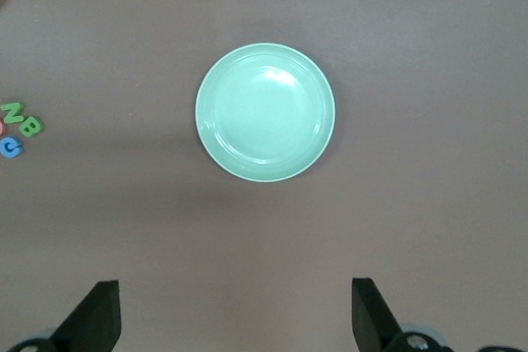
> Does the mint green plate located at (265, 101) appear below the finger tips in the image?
No.
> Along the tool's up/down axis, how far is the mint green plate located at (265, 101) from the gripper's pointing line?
Up: 7.2 cm.
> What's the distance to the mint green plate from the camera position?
57.8 cm.
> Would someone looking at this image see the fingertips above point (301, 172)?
No.
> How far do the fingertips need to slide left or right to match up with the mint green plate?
Right: 2.0 cm.
